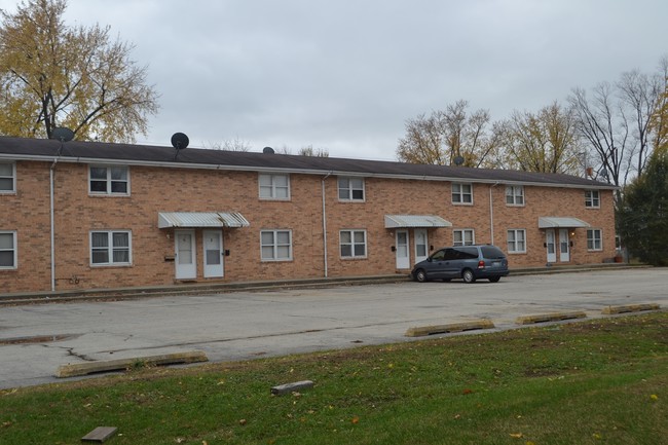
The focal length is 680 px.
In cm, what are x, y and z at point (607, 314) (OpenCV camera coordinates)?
(572, 193, 1427)

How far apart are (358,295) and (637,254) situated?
27.8 m

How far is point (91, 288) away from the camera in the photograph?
25172mm

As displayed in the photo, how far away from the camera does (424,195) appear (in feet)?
114

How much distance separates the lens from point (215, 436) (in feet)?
17.9

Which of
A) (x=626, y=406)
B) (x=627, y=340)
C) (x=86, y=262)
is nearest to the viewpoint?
(x=626, y=406)

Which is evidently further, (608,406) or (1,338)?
(1,338)

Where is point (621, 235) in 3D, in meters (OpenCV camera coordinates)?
(18.42, 0.86, 43.81)

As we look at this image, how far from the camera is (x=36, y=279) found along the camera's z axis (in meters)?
24.2

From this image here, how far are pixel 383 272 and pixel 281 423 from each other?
27.3 metres

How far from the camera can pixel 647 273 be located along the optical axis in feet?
105

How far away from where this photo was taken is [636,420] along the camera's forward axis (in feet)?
17.3

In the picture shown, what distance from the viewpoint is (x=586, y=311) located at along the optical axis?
15.2 metres

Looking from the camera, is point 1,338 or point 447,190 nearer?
point 1,338

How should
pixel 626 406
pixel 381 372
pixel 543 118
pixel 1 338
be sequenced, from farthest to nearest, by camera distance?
pixel 543 118
pixel 1 338
pixel 381 372
pixel 626 406

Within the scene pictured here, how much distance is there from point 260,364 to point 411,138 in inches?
2229

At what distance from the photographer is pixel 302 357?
9156 mm

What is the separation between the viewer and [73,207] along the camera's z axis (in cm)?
2528

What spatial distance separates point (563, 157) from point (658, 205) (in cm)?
2008

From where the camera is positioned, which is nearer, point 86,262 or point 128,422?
point 128,422

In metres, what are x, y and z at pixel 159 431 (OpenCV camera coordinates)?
(-1.43, 1.72, 5.62)

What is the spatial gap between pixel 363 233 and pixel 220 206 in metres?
7.38

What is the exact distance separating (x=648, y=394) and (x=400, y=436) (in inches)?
93.9
